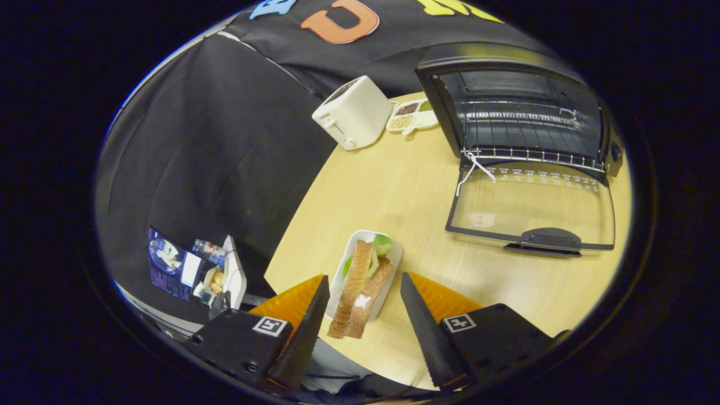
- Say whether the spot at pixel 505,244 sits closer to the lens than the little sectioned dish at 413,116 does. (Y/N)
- Y
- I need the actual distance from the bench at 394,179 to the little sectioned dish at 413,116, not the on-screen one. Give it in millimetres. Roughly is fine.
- 221mm
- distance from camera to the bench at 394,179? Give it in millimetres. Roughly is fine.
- 350mm
